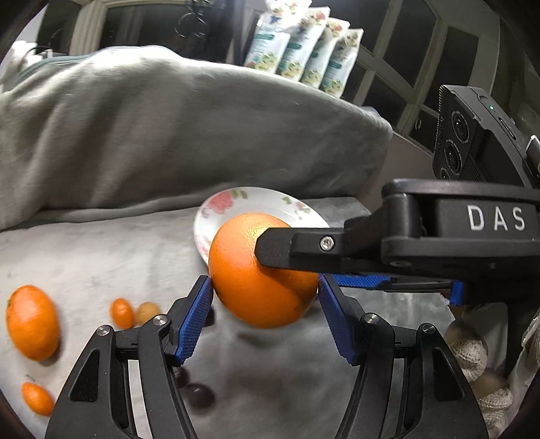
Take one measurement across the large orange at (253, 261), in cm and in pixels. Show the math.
Real size ≈ 6.9 cm
Endpoints: (229, 220), (289, 323)
Apparent size = √((289 − 229)² + (323 − 220)²) = 119 px
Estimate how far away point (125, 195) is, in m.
0.226
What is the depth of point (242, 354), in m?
0.157
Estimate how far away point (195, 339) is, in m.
0.078
